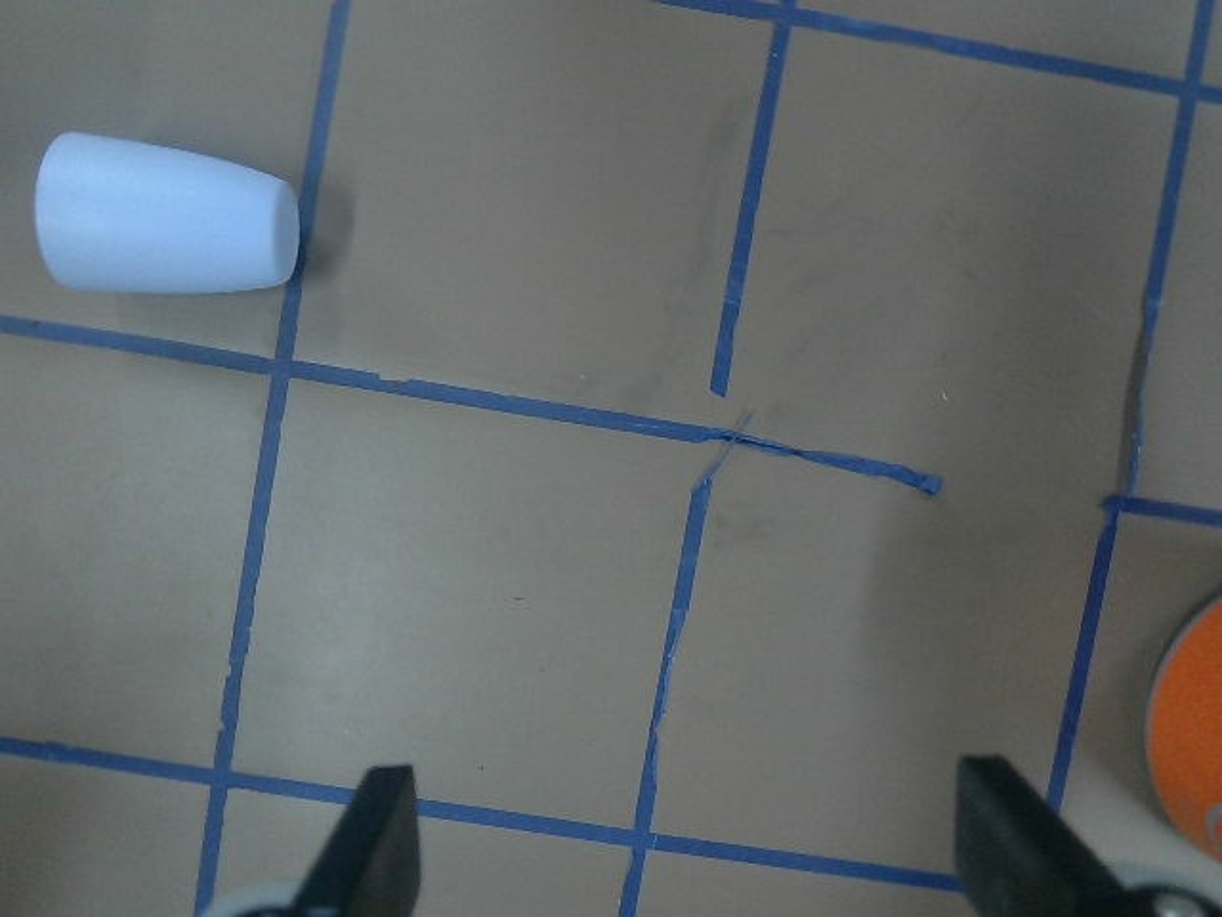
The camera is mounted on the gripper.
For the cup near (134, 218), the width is 0.071 metres.
